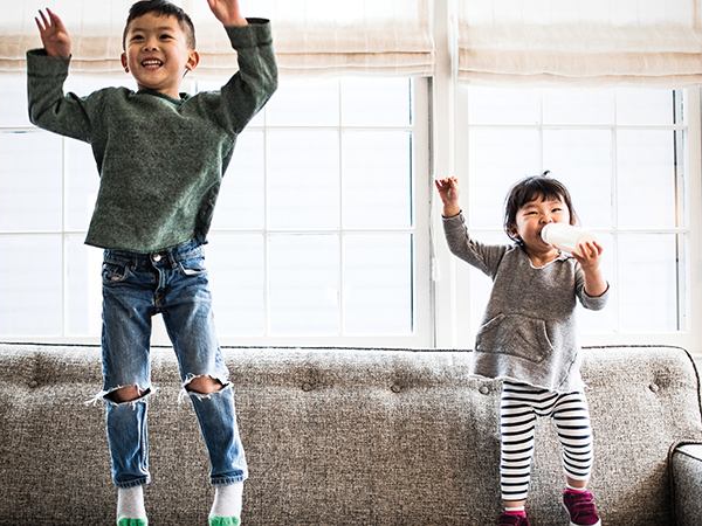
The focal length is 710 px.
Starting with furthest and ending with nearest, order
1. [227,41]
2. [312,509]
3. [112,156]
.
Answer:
[227,41] > [312,509] > [112,156]

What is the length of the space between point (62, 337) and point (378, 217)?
1.10m

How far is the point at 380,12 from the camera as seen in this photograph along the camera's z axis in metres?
2.28

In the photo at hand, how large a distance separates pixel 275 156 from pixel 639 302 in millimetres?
1310

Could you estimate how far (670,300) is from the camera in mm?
2428

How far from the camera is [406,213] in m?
2.37

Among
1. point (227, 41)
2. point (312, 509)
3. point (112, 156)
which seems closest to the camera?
point (112, 156)

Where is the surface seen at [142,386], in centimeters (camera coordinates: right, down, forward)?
(-40, 24, 134)

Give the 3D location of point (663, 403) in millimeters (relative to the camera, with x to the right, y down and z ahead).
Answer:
(807, 365, 1874)

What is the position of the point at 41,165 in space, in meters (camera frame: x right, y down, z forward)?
(-1.03, -0.32, 2.33)

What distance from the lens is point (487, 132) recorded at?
2396mm

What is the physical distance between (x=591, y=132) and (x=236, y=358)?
1420 mm

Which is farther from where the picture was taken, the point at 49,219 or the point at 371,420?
the point at 49,219

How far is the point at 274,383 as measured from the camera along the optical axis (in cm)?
182

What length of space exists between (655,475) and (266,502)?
37.8 inches

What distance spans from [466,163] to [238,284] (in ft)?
2.77

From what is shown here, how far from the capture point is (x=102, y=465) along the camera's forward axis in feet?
5.60

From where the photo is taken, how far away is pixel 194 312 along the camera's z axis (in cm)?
133

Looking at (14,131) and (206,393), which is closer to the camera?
(206,393)

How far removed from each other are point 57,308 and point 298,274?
0.81m

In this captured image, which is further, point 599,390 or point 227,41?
point 227,41

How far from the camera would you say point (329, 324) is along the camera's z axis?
236cm

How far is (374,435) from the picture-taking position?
1.77m
